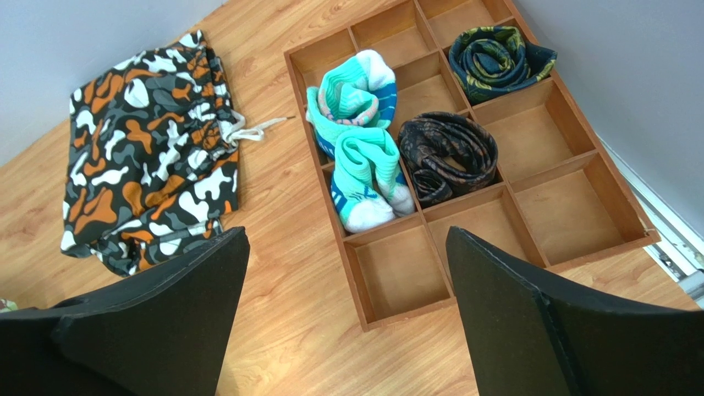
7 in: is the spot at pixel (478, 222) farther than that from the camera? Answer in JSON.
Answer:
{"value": true}
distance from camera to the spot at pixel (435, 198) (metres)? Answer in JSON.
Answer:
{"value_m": 0.333}
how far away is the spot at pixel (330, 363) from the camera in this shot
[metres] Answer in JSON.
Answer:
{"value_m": 0.372}
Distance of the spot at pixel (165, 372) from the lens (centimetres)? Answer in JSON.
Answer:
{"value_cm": 8.4}
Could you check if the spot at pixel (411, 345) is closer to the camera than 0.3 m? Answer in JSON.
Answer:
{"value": false}
